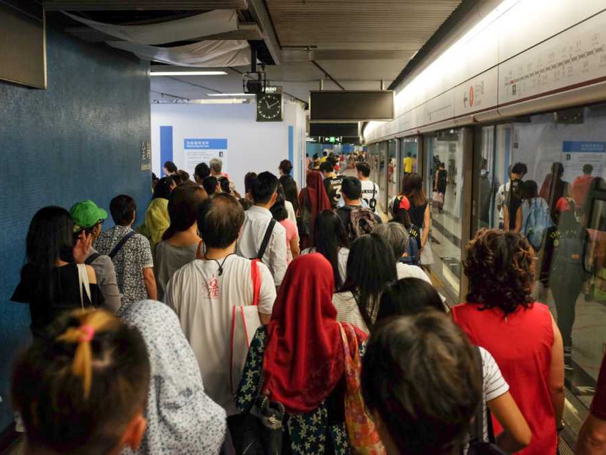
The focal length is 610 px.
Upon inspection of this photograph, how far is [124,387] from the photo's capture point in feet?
3.40

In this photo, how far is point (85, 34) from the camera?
16.0 ft

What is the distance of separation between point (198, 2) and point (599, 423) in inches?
112

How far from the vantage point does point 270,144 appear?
13128 mm

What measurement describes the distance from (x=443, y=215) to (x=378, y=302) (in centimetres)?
747

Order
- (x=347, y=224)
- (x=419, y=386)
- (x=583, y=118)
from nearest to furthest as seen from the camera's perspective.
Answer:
(x=419, y=386) → (x=583, y=118) → (x=347, y=224)

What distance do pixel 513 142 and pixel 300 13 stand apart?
220 centimetres

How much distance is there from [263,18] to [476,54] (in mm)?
2052

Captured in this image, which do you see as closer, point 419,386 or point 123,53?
point 419,386

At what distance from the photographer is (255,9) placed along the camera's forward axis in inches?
171

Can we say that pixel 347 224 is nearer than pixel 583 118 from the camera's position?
No

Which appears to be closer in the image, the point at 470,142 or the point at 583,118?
the point at 583,118

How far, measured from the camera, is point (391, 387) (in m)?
1.13

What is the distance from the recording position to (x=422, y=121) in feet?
29.3

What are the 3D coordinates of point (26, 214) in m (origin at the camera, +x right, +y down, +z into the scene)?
(-1.84, -0.09, 4.10)

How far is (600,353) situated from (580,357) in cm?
28

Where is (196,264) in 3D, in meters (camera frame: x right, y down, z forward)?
(-0.46, 0.16, 2.62)

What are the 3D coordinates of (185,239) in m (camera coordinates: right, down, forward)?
(-0.66, 0.07, 3.45)

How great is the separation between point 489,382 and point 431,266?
804cm

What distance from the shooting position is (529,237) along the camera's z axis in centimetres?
513

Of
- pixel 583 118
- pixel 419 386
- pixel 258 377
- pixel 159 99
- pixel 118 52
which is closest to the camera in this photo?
pixel 419 386

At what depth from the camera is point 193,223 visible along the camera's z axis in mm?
3448

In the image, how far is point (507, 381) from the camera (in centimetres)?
207
